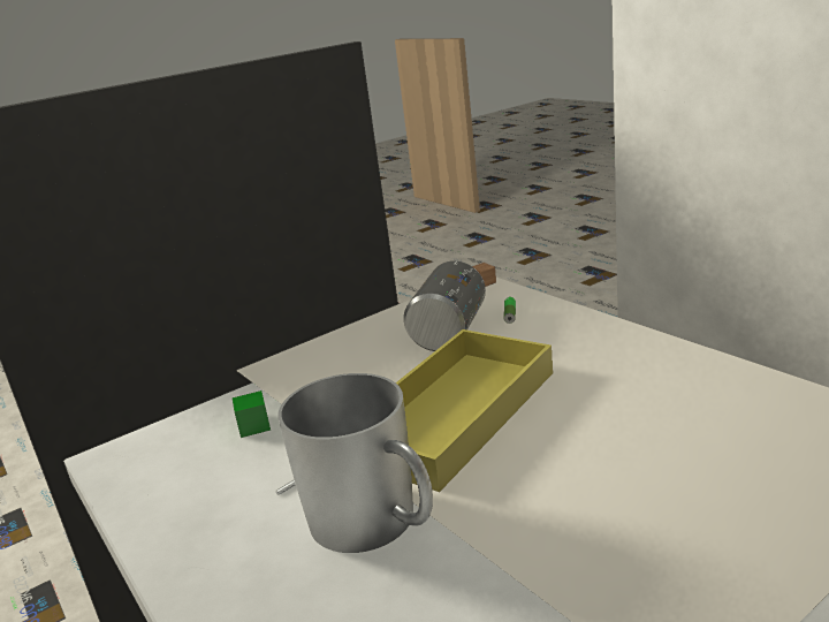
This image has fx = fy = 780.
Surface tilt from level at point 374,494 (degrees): 87°
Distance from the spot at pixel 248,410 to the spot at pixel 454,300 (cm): 25.9 cm
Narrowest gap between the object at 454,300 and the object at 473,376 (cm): 0.4 cm
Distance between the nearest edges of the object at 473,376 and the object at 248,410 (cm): 10.4 cm
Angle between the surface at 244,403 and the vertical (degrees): 88°
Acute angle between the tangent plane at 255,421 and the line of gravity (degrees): 0°
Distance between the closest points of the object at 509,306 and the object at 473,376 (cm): 9.0 cm
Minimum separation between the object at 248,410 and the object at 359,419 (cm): 13.7 cm
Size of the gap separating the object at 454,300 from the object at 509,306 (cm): 2.7 cm
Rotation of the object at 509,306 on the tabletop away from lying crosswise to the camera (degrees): 83°
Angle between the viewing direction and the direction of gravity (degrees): 66°
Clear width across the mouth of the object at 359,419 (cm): 9.2 cm
